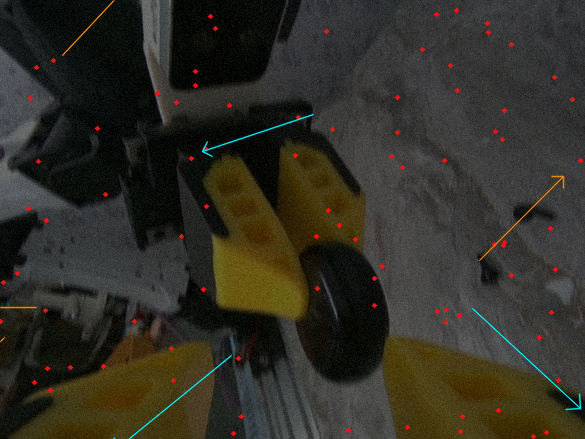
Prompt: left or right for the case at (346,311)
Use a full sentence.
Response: To bring the tool in line with the case at (346,311), nudge it right.

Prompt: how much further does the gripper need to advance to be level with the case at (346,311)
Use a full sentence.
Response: The gripper's remaining advance to be level with the case at (346,311) is 0.9 cm.

